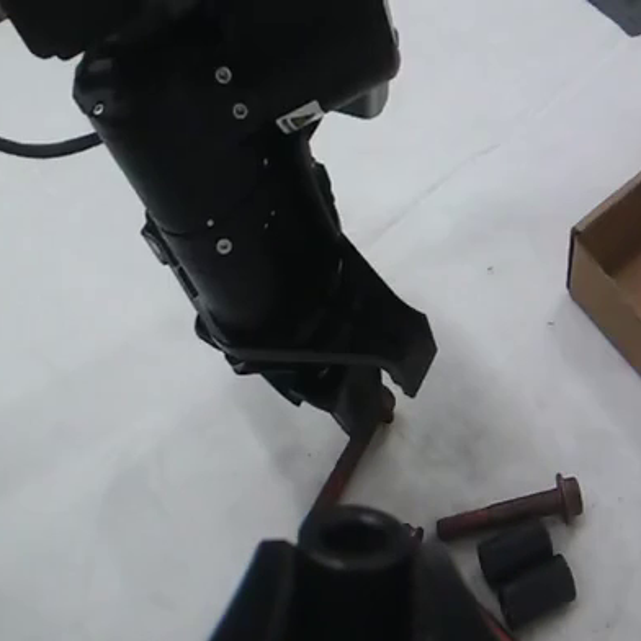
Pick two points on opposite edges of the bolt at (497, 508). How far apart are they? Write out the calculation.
True size ≈ 6.1 cm
Edge pixels: (447, 516), (581, 495)
Size in pixels = √((581 − 447)² + (516 − 495)²) = 136 px
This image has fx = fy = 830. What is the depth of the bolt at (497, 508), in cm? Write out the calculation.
Depth = focal length × true size / size in pixels = 830 × 6.1 / 136 = 37.2 cm
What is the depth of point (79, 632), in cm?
39.7
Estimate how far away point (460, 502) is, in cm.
38.8
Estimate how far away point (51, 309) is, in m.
0.486
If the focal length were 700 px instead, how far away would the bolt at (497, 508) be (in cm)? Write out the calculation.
Depth = focal length × true size / size in pixels = 700 × 6.1 / 136 = 31.4 cm
